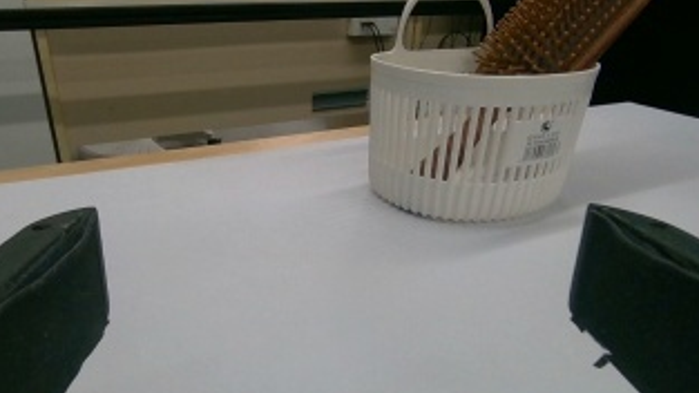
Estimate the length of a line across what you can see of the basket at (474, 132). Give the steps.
Actual size ≈ 14.4 cm
Opposite edges: (371, 73), (575, 137)
Size in the image = √((575 − 371)² + (137 − 73)²) = 214 px
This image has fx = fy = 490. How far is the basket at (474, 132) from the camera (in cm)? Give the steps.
Distance = focal length × actual size / size in the image = 490 × 14.4 / 214 = 33.0 cm
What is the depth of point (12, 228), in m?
0.328
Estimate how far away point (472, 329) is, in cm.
23.5
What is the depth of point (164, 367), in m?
0.213
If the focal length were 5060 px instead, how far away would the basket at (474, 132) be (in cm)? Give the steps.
Distance = focal length × actual size / size in the image = 5060 × 14.4 / 214 = 340.5 cm
